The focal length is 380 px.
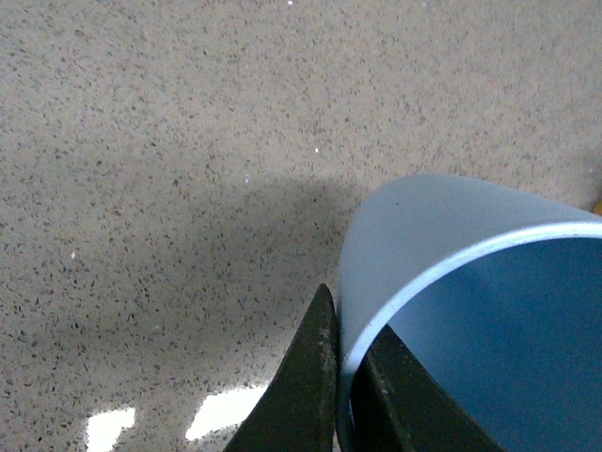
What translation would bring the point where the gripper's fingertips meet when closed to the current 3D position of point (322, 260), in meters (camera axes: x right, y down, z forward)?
(0.004, -0.004, 0.126)

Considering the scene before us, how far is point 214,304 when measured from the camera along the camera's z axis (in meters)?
0.20

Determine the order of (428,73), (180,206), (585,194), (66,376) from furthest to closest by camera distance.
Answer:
1. (585,194)
2. (428,73)
3. (180,206)
4. (66,376)

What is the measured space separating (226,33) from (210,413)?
226mm

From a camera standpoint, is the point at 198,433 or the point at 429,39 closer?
the point at 198,433

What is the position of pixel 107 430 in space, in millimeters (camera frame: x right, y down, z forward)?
(-90, 92, 173)

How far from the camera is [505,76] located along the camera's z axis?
32.5cm

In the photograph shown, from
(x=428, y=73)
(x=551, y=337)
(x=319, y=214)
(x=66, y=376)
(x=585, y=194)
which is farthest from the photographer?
(x=585, y=194)

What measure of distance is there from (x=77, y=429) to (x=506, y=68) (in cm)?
40.0

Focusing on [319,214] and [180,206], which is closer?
[180,206]

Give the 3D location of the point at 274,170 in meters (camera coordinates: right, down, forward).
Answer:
(-0.016, -0.037, 0.230)

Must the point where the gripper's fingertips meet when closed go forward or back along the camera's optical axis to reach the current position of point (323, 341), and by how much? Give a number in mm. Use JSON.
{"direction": "back", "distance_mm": 25}

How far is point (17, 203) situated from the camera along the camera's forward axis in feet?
0.59

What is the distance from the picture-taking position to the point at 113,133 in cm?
20.4

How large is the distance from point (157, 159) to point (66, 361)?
0.11 m

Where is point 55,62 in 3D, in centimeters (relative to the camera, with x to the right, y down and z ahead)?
(-13.3, -9.2, 20.2)

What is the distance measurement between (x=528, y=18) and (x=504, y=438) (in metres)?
0.39

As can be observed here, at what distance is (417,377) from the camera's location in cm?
6.8

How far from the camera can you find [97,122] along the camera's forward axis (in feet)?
0.66

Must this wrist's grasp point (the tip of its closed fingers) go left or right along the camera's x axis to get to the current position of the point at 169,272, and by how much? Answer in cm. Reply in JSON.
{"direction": "left", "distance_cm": 7.8}

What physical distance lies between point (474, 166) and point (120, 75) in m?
0.25

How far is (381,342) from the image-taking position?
0.08 m

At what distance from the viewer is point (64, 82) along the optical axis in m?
0.20

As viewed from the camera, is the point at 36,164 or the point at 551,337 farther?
the point at 36,164

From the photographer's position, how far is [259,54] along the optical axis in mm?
246

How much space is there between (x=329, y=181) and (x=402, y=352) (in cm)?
17.5

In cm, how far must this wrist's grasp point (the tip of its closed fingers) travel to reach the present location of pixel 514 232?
5.2
